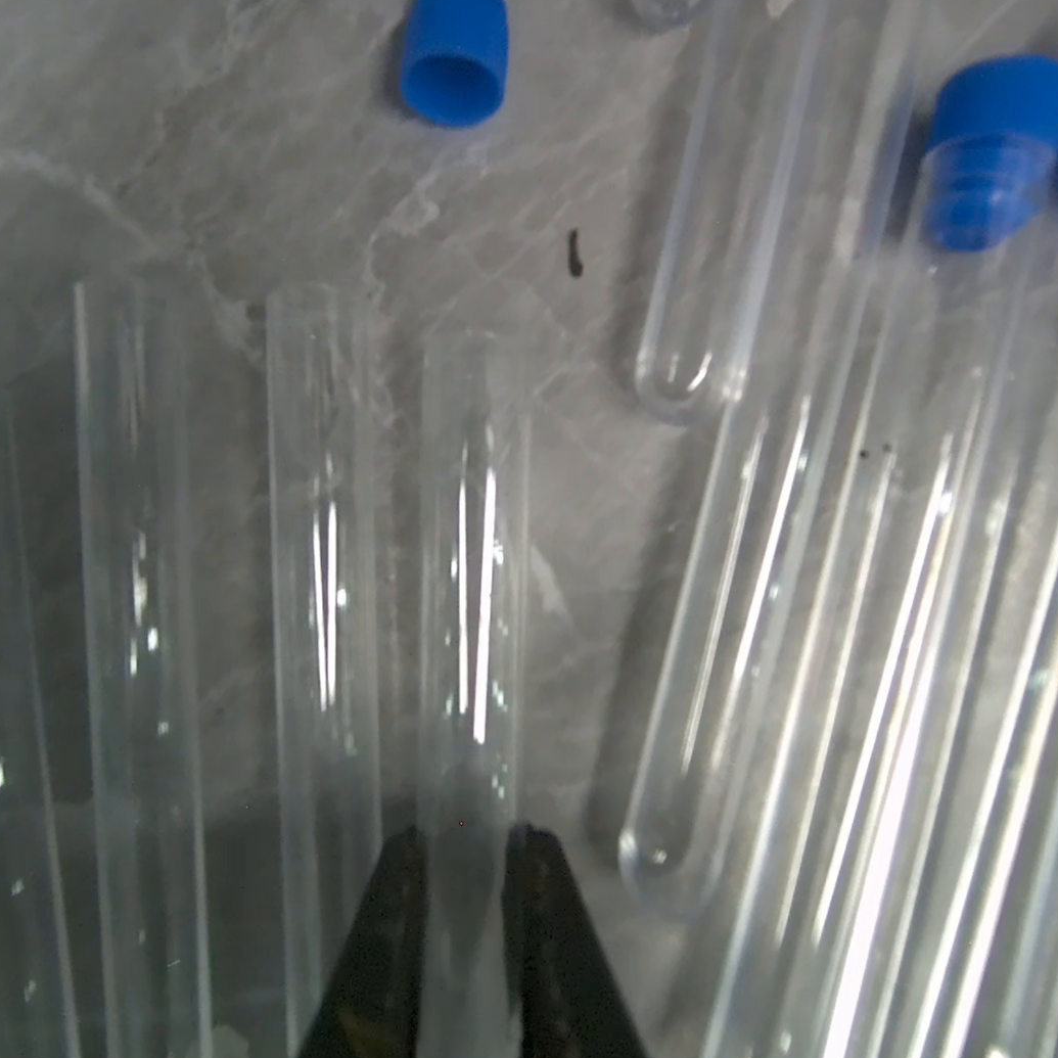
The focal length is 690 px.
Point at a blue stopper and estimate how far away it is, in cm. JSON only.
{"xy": [458, 21], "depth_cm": 9.7}
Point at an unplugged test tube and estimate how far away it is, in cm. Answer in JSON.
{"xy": [322, 370], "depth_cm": 11.0}
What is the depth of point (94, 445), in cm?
11.3
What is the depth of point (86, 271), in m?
0.114
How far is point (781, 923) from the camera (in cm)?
10.0
